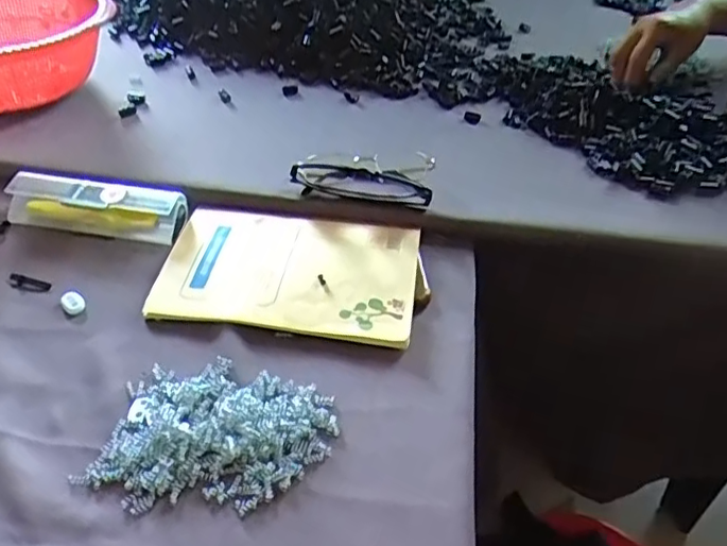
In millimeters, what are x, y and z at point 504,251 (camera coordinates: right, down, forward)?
(128, -20, 584)

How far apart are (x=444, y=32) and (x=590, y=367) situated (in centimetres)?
54.3

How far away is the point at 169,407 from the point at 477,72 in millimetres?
584

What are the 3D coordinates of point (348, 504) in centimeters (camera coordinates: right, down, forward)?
(-0.9, 14.1, 39.3)

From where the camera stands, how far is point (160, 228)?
0.582 metres

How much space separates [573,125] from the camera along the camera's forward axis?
71.0 cm

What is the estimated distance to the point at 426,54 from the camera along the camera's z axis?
2.845 feet

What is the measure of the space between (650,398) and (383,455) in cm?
36.8

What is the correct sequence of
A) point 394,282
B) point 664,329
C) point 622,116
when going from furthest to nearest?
point 622,116 → point 664,329 → point 394,282

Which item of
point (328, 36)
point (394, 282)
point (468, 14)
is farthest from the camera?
point (468, 14)

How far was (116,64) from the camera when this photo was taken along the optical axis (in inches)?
31.86

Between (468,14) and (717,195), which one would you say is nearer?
(717,195)

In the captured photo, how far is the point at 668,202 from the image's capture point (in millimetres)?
642

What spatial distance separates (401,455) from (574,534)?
1.951 feet

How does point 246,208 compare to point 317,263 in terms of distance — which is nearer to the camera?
point 317,263

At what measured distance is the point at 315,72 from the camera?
80.3cm

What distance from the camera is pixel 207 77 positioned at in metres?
0.798

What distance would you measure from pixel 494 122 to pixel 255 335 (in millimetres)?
401

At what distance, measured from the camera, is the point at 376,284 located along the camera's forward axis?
520 millimetres

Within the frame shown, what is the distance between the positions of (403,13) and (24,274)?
613 millimetres

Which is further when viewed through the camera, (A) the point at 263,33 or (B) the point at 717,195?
(A) the point at 263,33

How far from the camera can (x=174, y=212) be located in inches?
22.96

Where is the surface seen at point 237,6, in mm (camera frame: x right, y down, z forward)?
(-168, -354, 858)
